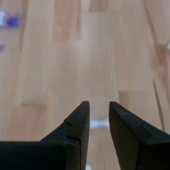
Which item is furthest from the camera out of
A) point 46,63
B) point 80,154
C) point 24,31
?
point 24,31

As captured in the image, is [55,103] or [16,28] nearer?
[55,103]

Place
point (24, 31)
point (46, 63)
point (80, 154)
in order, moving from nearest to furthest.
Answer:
point (80, 154), point (46, 63), point (24, 31)

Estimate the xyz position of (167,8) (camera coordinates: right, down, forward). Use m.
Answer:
(0.125, -0.116, 0.226)

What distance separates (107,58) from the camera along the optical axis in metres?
0.20

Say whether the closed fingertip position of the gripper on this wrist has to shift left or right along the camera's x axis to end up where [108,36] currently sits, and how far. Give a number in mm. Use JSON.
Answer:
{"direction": "right", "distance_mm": 21}

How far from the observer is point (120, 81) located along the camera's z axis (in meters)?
0.19

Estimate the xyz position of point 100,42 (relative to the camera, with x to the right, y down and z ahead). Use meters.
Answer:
(0.022, -0.060, 0.215)

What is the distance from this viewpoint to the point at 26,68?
0.689ft

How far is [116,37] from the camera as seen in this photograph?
0.21 metres

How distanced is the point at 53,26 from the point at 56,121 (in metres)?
0.14

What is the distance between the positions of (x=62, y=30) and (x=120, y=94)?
12.6 cm

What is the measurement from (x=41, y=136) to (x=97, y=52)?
128 mm

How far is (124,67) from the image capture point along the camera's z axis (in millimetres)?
198

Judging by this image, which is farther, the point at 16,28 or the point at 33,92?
the point at 16,28

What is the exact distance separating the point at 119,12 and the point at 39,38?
0.414 ft

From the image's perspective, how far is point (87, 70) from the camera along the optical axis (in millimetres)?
201

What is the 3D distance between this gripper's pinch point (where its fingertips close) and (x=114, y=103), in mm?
12

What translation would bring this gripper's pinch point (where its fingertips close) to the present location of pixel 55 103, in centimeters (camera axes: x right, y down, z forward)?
(-4.8, 0.5, 8.0)

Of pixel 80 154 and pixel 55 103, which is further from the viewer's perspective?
pixel 55 103

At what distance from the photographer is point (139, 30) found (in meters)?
0.22

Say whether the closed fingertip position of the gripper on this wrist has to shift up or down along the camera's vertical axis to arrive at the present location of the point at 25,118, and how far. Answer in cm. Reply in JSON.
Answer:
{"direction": "down", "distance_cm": 2.2}

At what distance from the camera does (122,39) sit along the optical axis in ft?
0.70

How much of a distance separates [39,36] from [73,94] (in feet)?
0.34

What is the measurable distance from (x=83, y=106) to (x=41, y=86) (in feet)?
0.39

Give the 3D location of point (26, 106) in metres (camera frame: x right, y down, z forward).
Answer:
(-0.073, 0.027, 0.191)

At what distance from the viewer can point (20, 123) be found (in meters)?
0.18
